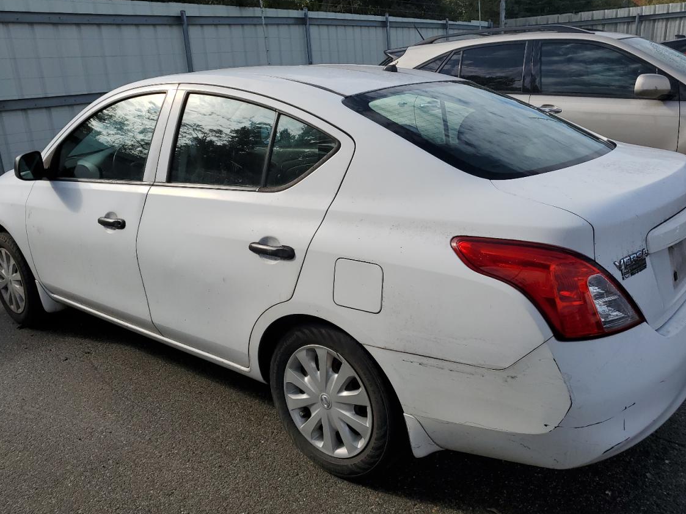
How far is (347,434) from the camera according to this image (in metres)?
2.63

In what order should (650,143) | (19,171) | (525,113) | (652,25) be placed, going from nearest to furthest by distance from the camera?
(525,113) → (19,171) → (650,143) → (652,25)

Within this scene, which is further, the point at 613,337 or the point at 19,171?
the point at 19,171

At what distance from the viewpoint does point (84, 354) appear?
163 inches

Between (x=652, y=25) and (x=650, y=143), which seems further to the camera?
(x=652, y=25)

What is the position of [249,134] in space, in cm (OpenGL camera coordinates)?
(-42, 55, -298)

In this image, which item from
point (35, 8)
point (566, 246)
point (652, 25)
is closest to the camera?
point (566, 246)

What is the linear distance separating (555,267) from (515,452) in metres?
0.65

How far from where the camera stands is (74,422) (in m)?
3.33

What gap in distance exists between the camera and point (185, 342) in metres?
3.27

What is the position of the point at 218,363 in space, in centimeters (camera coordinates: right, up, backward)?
(-59, -51, -316)

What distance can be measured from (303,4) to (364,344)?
24423 millimetres

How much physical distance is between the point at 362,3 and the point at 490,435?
26.8 metres

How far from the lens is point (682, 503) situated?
243 centimetres

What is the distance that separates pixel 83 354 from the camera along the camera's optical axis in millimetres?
4159

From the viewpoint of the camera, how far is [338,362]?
2587 mm

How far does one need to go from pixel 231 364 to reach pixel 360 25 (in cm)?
1278

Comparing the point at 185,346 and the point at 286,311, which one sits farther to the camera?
the point at 185,346

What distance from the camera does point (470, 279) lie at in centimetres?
212

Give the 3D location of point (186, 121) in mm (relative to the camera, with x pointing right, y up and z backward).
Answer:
(-762, 662, -3253)

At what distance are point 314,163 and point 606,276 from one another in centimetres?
120

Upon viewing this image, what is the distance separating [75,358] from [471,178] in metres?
2.88

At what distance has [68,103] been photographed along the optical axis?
9347 mm
